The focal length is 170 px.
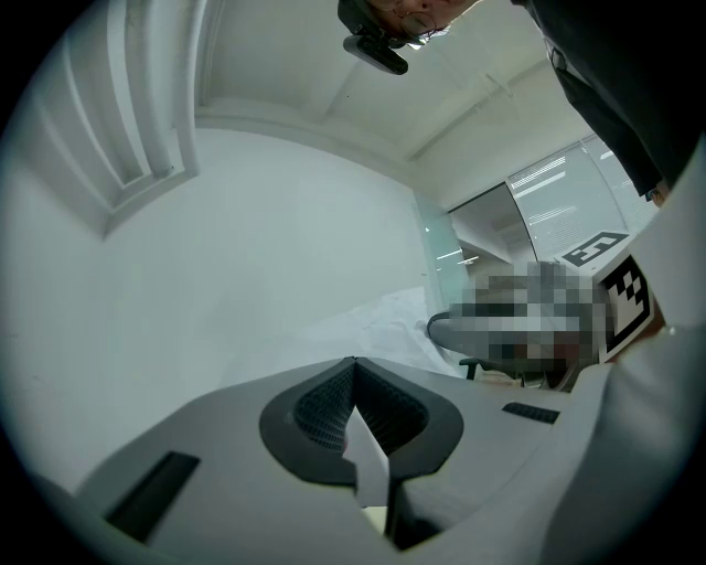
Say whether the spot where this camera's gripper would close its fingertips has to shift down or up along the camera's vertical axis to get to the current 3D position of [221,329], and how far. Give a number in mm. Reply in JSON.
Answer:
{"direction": "down", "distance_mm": 94}

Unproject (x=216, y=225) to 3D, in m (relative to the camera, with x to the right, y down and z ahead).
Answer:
(-0.461, -0.179, 0.445)

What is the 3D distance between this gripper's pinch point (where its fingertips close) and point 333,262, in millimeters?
563

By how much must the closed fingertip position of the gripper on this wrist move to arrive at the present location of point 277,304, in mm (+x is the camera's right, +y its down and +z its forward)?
(-261, 26, 397)

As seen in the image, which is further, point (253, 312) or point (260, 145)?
point (260, 145)

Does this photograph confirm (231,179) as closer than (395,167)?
Yes

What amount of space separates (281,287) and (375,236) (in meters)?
0.505

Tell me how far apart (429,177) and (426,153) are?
0.294 metres

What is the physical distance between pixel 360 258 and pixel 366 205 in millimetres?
320

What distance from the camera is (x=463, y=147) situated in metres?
1.355

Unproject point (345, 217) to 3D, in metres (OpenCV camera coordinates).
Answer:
(-0.045, -0.285, 0.740)

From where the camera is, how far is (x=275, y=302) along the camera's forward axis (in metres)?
0.505

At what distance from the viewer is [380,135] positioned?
135.2 centimetres

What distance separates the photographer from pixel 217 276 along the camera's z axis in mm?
424

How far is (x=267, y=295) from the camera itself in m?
0.497

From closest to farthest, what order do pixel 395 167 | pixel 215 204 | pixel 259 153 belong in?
pixel 215 204 < pixel 259 153 < pixel 395 167

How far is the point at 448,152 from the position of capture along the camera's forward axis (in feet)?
4.873

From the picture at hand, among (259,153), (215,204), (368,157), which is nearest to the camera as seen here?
(215,204)

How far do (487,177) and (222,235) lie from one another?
2.337 metres

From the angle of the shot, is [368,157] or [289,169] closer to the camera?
[289,169]

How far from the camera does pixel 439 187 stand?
1807 millimetres

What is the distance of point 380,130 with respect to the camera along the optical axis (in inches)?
51.72

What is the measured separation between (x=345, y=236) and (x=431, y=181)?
6.014ft

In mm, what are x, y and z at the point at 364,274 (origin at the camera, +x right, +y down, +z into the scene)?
(39, -23, 715)

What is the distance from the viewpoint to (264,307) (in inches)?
19.04

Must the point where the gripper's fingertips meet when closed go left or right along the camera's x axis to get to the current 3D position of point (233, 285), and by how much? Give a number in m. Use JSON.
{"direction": "left", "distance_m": 0.384}

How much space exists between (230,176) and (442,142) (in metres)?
2.101
